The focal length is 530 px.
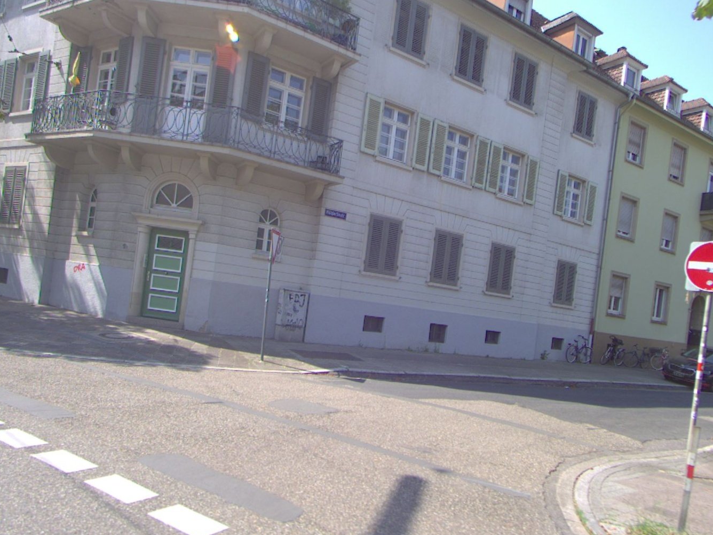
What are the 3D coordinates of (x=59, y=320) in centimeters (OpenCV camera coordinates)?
(-720, 125, 1294)

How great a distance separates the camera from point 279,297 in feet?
47.9

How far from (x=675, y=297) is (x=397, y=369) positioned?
19.3m

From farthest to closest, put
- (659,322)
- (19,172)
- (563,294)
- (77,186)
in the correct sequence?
(659,322), (563,294), (19,172), (77,186)

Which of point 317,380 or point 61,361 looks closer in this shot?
point 61,361

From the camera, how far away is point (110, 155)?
1395cm

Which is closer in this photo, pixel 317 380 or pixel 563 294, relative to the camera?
pixel 317 380

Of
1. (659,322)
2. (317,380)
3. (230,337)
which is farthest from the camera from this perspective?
(659,322)

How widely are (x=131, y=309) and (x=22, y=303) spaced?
3.96m

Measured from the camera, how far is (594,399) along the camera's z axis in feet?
38.4

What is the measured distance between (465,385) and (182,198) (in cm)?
859

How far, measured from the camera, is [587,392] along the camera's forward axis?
13.5m

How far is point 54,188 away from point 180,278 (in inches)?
188

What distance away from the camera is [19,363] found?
8077 millimetres

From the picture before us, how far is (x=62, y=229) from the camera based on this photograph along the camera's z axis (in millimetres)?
15250

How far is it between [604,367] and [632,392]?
6.56 m

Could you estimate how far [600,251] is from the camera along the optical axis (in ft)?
72.0

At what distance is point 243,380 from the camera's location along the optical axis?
9.18m

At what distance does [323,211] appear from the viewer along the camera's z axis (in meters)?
15.0

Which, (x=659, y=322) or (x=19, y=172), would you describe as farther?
(x=659, y=322)

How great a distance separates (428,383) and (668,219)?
19150 millimetres

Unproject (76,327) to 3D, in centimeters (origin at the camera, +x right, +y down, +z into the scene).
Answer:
(-651, 134, 1236)

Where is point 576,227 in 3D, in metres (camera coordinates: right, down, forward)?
(8.88, -1.52, 21.14)
